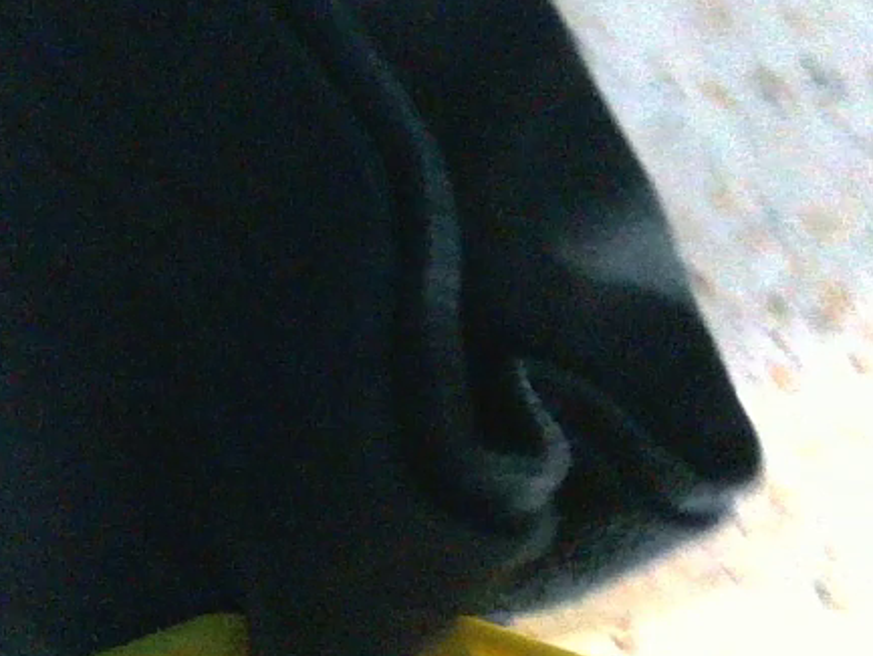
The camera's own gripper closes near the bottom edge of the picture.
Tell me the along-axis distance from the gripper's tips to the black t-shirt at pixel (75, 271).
7mm.
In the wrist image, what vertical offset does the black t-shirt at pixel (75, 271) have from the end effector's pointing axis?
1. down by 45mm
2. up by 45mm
2.
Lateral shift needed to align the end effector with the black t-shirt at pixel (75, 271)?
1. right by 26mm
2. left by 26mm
2.
